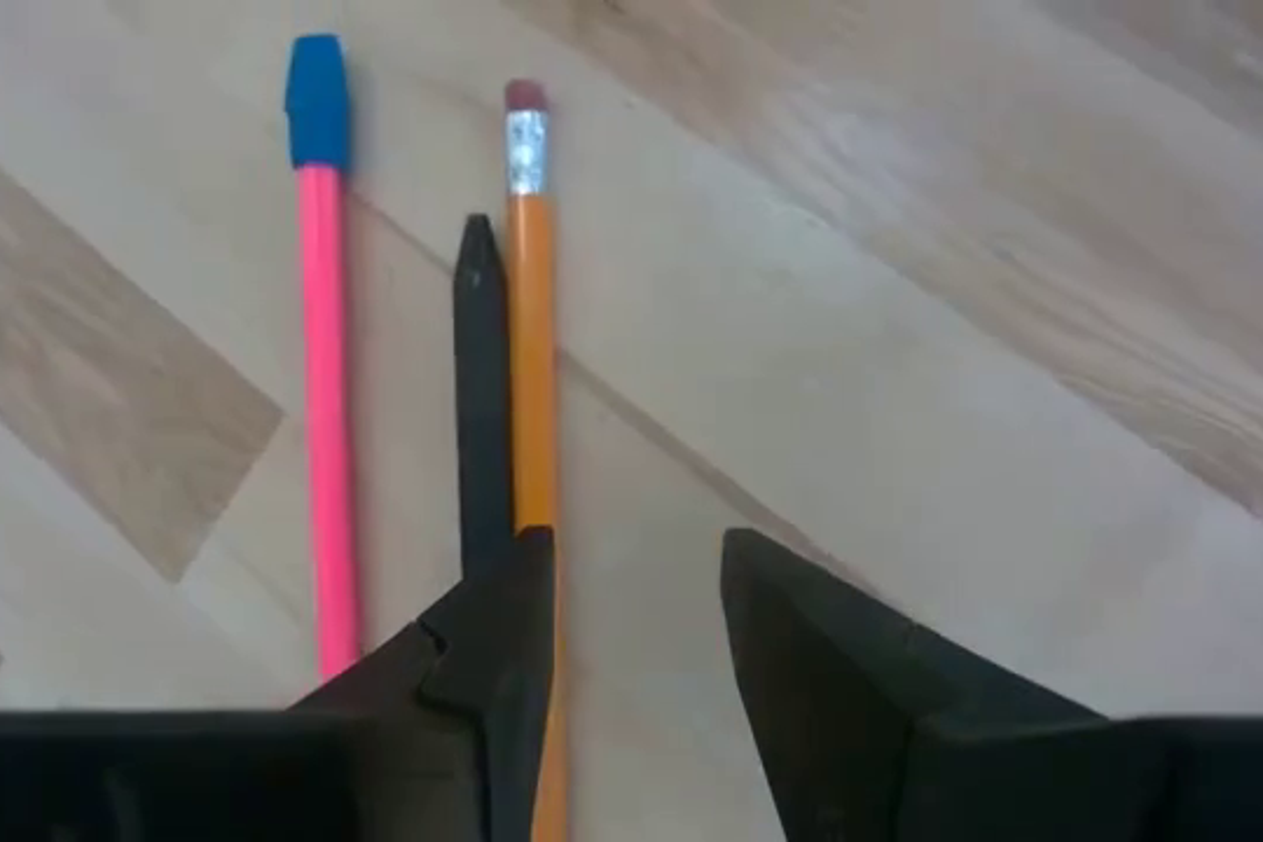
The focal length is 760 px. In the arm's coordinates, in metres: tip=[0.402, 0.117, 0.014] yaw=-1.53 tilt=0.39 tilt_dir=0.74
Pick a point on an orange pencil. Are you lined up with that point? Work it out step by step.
Orange pencil: pixel (534, 352)
Going straight down, the gripper lands at: (665, 521)
Offset right in the image ~ -0.024 m
Offset up in the image ~ 0.031 m
Image right, in the arm's axes = (cos(yaw), sin(yaw)) = (cos(-1.53), sin(-1.53)) = (0.041, -0.999)
Image up, in the arm's axes = (-sin(yaw), cos(yaw)) = (0.999, 0.041)
Move = offset right * image right + offset up * image up = -0.024 * (0.041, -0.999) + 0.031 * (0.999, 0.041) = (0.030, 0.025) m
Target = tip + move = (0.402, 0.117) + (0.030, 0.025) = (0.432, 0.142) m
Length of the move = sqrt(0.030**2 + 0.025**2) = 0.039 m
Lined up (within 0.02 m)? 0.039 >= 0.02, so no
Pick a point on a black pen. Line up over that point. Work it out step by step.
Black pen: pixel (482, 396)
Going straight down, the gripper lands at: (665, 521)
Offset right in the image ~ -0.033 m
Offset up in the image ~ 0.022 m
Image right, in the arm's axes = (cos(yaw), sin(yaw)) = (cos(-1.53), sin(-1.53)) = (0.041, -0.999)
Image up, in the arm's axes = (-sin(yaw), cos(yaw)) = (0.999, 0.041)
Move = offset right * image right + offset up * image up = -0.033 * (0.041, -0.999) + 0.022 * (0.999, 0.041) = (0.021, 0.034) m
Target = tip + move = (0.402, 0.117) + (0.021, 0.034) = (0.423, 0.151) m
Length of the move = sqrt(0.021**2 + 0.034**2) = 0.040 m
Lined up to begin with (within 0.02 m)? 0.040 >= 0.02, so no
